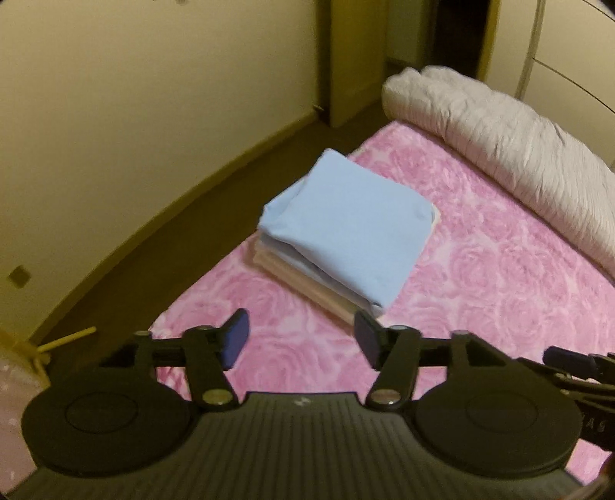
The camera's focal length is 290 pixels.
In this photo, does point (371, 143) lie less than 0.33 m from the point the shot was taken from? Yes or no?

no

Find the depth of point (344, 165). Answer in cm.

51.2

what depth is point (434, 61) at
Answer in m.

2.511

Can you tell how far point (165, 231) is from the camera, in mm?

1296

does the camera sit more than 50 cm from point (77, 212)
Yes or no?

yes

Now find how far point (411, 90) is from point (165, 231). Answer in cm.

124.0

